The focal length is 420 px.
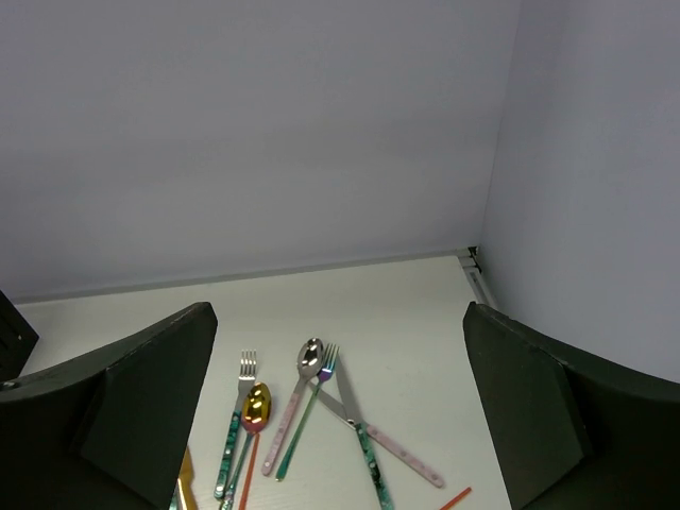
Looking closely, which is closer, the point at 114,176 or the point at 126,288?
the point at 114,176

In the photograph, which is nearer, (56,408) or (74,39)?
(56,408)

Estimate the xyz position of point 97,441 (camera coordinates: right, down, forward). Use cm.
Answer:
(-4.6, 3.6, 7.9)

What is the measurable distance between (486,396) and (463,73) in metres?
0.624

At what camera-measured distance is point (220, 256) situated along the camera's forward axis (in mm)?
826

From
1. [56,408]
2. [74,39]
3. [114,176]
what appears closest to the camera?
[56,408]

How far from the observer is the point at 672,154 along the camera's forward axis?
36.5cm

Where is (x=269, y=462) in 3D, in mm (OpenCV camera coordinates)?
(-87, 273, 542)

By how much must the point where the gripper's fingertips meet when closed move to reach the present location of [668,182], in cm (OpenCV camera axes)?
(29.8, -8.5, 22.1)

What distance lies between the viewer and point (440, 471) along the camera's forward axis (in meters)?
0.520

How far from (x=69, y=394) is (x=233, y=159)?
66.6cm

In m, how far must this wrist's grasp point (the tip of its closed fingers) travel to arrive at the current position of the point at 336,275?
0.662

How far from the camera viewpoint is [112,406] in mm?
85

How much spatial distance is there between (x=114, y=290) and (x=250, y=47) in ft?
1.800

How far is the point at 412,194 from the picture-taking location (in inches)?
30.33

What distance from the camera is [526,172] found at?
0.625 meters

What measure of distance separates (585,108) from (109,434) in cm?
54.8

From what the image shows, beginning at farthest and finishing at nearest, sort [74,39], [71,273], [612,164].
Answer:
[71,273], [74,39], [612,164]

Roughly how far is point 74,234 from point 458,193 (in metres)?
0.714

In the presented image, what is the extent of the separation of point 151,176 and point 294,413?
0.455m

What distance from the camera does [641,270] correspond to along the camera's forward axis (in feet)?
1.356

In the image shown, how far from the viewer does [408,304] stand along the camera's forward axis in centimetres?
73.9

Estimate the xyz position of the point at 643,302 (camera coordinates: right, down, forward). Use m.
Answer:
(0.307, 0.049, 0.414)

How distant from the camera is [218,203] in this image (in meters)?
0.750

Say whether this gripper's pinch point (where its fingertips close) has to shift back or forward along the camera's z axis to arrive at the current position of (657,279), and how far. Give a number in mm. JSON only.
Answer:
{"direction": "forward", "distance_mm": 246}

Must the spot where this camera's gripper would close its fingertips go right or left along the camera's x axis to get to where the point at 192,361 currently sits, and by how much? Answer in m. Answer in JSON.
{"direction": "left", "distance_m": 0.044}

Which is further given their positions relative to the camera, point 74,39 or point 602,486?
point 74,39
